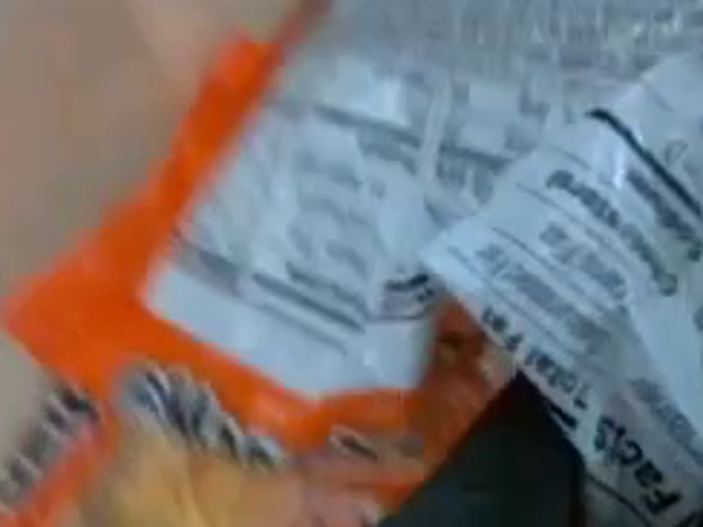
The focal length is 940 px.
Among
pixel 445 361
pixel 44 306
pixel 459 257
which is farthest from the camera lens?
pixel 44 306

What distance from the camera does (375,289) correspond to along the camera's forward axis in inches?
4.47

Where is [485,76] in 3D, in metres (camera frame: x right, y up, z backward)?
(0.015, 0.021, -0.104)

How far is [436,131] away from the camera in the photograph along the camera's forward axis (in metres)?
0.108

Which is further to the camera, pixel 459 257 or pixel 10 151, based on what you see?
pixel 10 151

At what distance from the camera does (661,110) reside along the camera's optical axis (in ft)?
0.272

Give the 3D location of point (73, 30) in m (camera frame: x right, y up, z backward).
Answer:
(-0.049, 0.042, -0.178)

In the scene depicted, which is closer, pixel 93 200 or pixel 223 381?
pixel 223 381

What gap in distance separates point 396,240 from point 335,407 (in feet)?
0.079

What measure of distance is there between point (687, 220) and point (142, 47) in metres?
0.122

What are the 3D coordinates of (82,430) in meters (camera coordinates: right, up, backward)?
(-0.040, -0.025, -0.152)

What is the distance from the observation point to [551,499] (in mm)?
68

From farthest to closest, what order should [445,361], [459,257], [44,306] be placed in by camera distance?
1. [44,306]
2. [445,361]
3. [459,257]

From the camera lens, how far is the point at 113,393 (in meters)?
0.142

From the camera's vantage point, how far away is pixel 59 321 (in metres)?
0.149

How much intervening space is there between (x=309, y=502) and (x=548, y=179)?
0.065 metres

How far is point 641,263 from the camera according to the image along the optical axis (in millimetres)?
80

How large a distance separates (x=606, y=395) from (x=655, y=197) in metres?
0.018

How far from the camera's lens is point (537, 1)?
0.102 meters

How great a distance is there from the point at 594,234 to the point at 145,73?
115mm

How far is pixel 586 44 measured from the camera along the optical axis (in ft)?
0.315
